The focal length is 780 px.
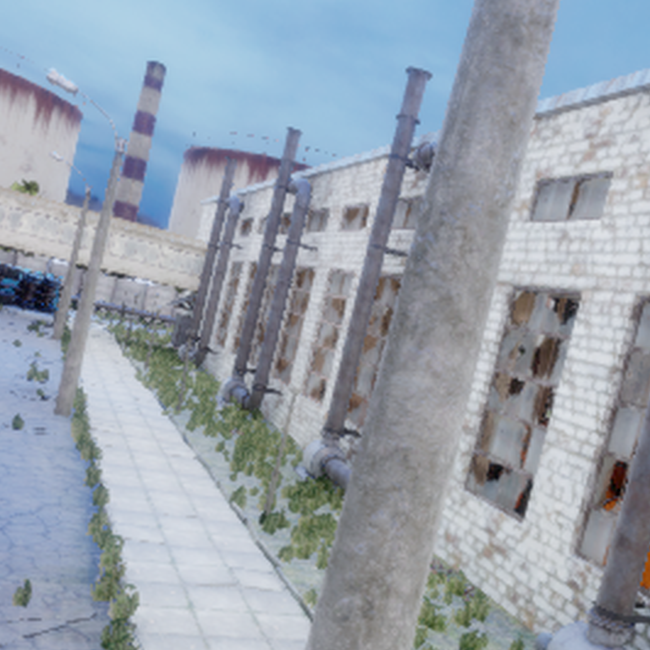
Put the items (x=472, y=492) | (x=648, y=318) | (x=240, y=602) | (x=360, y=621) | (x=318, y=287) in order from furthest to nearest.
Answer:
(x=318, y=287) → (x=472, y=492) → (x=648, y=318) → (x=240, y=602) → (x=360, y=621)

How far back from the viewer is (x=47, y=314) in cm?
6344

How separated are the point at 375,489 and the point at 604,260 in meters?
13.9

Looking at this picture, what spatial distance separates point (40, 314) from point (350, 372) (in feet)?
143

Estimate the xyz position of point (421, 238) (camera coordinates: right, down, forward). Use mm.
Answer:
(377, -317, 2942)

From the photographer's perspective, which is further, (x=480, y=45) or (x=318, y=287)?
(x=318, y=287)

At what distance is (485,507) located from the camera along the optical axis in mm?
17432

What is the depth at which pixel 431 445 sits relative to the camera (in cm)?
286

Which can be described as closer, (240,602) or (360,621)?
(360,621)

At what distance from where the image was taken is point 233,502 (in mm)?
19284

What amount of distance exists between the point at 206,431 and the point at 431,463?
25.6 metres

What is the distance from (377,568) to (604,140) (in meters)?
15.5

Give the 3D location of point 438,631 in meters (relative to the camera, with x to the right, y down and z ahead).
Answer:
(2.13, 5.65, 13.84)

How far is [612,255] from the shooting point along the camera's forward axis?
15.3 meters

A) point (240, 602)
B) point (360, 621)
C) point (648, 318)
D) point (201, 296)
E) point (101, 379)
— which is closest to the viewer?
point (360, 621)

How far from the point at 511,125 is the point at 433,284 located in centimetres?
65

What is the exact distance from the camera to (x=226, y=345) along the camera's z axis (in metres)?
45.4

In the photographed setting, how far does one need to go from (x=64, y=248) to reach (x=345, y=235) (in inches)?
1155

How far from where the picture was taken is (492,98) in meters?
2.86

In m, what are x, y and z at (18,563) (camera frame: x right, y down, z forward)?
(-4.96, 3.97, 13.21)

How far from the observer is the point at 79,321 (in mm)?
25801

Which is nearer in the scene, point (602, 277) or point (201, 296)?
point (602, 277)

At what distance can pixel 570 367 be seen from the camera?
15681 mm
